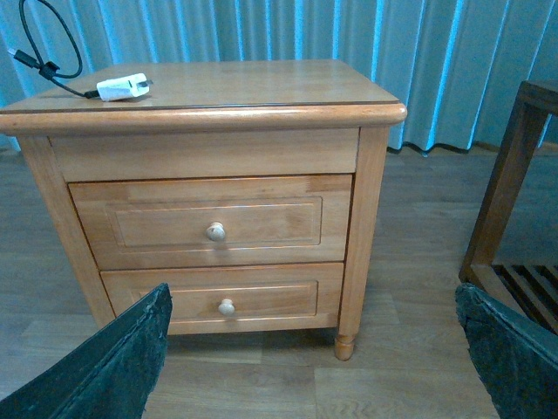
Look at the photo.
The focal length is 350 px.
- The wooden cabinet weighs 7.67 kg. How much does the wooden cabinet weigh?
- The wooden cabinet weighs 7.67 kg.
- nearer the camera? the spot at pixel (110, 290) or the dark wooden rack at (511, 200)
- The spot at pixel (110, 290).
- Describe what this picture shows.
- A light wooden cabinet with round knobs stands on a grey wood-look floor before a blue curtain, with a white device and black cable on top, part of a dark wooden rack to the right, and dark gripper fingers at the lower edges.
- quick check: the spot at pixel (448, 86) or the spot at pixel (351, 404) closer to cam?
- The spot at pixel (351, 404).
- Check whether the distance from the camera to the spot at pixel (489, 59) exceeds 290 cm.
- No.
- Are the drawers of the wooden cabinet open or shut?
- Both shut
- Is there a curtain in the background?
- Yes, there is a blue curtain in the background.
